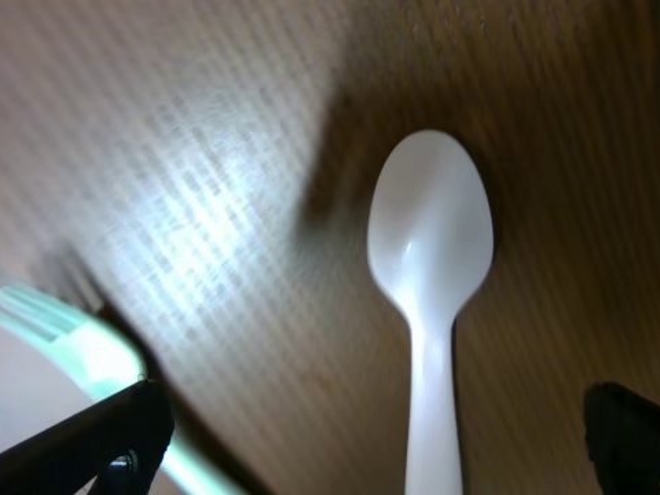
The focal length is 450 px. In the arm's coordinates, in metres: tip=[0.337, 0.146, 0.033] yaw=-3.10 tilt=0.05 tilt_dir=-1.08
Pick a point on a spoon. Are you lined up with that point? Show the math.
Spoon: pixel (431, 231)
Going straight down, the gripper lands at: (372, 300)
Gap right in the picture ≈ 0.016 m
Gap up in the picture ≈ 0.023 m
Picture right, in the arm's axes = (cos(yaw), sin(yaw)) = (cos(-3.10), sin(-3.10)) = (-0.999, -0.042)
Picture up, in the arm's axes = (-sin(yaw), cos(yaw)) = (0.042, -0.999)
Move = gap right * picture right + gap up * picture up = 0.016 * (-0.999, -0.042) + 0.023 * (0.042, -0.999) = (-0.015, -0.024) m
Target = tip + move = (0.337, 0.146) + (-0.015, -0.024) = (0.322, 0.122) m
Distance to move = sqrt((-0.015)^2 + (-0.024)^2) = 0.028 m
Lined up (within 0.02 m)? 0.028 >= 0.02, so no
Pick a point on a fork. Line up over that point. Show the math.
Fork: pixel (80, 343)
Going straight down, the gripper lands at: (372, 300)
Gap right in the picture ≈ -0.094 m
Gap up in the picture ≈ -0.017 m
Picture right, in the arm's axes = (cos(yaw), sin(yaw)) = (cos(-3.10), sin(-3.10)) = (-0.999, -0.042)
Picture up, in the arm's axes = (-sin(yaw), cos(yaw)) = (0.042, -0.999)
Move = gap right * picture right + gap up * picture up = -0.094 * (-0.999, -0.042) + (-0.017) * (0.042, -0.999) = (0.093, 0.021) m
Target = tip + move = (0.337, 0.146) + (0.093, 0.021) = (0.430, 0.167) m
Distance to move = sqrt(0.093^2 + 0.021^2) = 0.095 m
Lined up before the move (within 0.02 m)? 0.095 >= 0.02, so no
